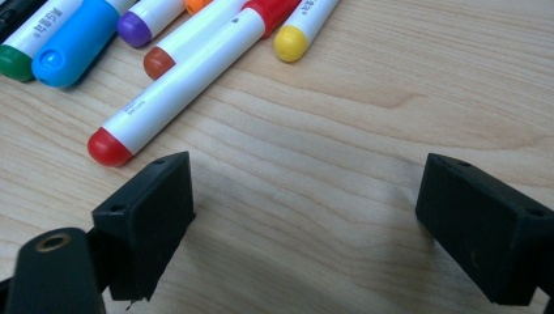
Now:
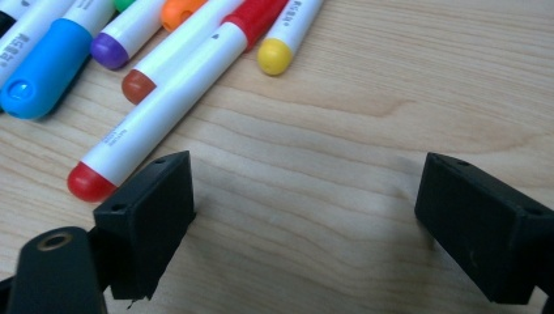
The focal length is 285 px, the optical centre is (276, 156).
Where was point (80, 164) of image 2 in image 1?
[100, 129]
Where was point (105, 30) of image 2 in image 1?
[132, 9]
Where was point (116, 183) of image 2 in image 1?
[132, 151]
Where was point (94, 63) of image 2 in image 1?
[120, 40]
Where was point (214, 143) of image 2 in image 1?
[227, 121]
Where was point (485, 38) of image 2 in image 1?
[503, 39]
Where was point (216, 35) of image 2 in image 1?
[235, 20]
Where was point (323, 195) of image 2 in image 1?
[327, 178]
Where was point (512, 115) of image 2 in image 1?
[524, 116]
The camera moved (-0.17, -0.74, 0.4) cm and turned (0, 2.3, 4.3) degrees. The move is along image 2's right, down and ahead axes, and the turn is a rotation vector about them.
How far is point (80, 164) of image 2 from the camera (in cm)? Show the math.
In image 1: (100, 129)
Lens distortion: small
Without the rotation = (100, 129) rotated by (0, -2.3, -4.3) degrees = (82, 142)
Shift in y = 142 − 164 = -22 px
Pixels from centre = 142 − 156 = -14 px
Depth = (focal length × move down − pixels from centre × move ahead) ÷ shift = (285 × (-0.74) − (-14) × 0.4) ÷ (-22) = (-210.9 − (-5.6)) ÷ (-22) = -205.3 ÷ (-22) = 9.3 cm
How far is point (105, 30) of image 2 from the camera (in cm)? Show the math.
In image 1: (132, 9)
Lens distortion: small
Without the rotation = (132, 9) rotated by (0, -2.3, -4.3) degrees = (106, 18)
Shift in y = 18 − 30 = -12 px
Pixels from centre = 18 − 156 = -138 px
Depth = (focal length × move down − pixels from centre × move ahead) ÷ shift = (285 × (-0.74) − (-138) × 0.4) ÷ (-12) = (-210.9 − (-55.2)) ÷ (-12) = -155.7 ÷ (-12) = 13.0 cm
